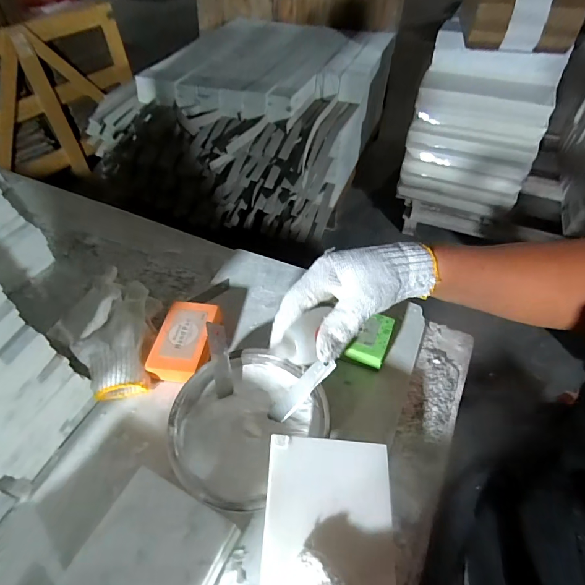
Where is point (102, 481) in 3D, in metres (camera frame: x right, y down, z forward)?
(-0.181, 0.180, 0.350)

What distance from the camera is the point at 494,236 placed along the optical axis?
1563mm

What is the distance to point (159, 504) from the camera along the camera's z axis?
12.29 inches

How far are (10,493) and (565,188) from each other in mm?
2030

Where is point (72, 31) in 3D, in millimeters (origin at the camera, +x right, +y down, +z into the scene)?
(-1054, -1249, 1752)

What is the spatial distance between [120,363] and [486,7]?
51.62 inches

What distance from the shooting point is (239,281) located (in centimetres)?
50.9

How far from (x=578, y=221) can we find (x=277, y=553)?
5.320 ft

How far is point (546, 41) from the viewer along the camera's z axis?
111.7 centimetres

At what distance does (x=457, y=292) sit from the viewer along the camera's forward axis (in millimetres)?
342

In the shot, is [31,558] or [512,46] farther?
[512,46]

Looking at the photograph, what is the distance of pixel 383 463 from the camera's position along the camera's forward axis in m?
0.310

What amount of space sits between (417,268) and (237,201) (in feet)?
4.598

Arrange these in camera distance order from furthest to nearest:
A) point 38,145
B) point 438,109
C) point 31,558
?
point 38,145 > point 438,109 > point 31,558

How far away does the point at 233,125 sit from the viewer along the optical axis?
5.041 ft

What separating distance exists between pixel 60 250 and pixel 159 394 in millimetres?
327

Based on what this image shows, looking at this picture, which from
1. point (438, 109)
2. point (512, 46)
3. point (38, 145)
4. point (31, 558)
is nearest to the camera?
point (31, 558)

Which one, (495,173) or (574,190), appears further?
(574,190)

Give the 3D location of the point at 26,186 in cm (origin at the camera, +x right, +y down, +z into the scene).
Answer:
(-50.3, -20.0, 69.2)

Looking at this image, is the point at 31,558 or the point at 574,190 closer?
the point at 31,558

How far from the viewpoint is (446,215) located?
1601 mm

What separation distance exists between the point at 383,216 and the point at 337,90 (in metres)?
0.632

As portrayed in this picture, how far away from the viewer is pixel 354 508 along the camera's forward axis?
29.0 cm
